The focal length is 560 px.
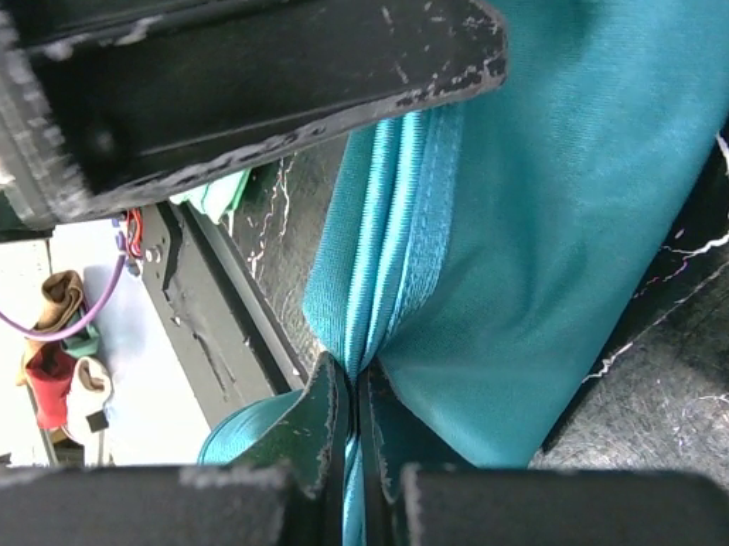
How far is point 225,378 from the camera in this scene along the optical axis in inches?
15.01

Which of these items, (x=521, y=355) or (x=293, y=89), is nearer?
(x=293, y=89)

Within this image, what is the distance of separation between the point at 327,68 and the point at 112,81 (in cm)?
3.1

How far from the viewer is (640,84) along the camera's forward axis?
0.383ft

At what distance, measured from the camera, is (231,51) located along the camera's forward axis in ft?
0.263

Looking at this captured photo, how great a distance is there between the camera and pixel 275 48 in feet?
0.269

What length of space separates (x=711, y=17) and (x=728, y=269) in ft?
0.183

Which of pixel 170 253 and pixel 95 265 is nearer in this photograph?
pixel 170 253

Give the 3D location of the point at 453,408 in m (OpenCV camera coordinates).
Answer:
(0.023, 0.036, 0.145)

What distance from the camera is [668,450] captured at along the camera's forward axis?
14.8cm

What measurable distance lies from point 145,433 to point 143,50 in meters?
0.616

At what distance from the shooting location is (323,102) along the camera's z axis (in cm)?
8.6

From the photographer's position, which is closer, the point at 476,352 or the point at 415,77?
the point at 415,77

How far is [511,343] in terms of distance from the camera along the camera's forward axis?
14.4 centimetres

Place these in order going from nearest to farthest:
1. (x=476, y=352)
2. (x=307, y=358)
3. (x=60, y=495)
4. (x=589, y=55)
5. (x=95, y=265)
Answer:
(x=60, y=495) → (x=589, y=55) → (x=476, y=352) → (x=307, y=358) → (x=95, y=265)

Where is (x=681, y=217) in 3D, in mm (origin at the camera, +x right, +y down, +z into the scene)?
(78, -14, 136)

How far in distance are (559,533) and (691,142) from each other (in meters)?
0.118

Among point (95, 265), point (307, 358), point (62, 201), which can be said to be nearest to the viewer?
point (62, 201)

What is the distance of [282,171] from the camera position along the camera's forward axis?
11.03 inches

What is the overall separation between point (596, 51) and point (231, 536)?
11.7 cm

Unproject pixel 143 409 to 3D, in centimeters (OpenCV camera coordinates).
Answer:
(-23.9, 14.8, 59.1)

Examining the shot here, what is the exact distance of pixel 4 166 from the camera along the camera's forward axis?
7.1 centimetres

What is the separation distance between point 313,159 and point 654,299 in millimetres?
160
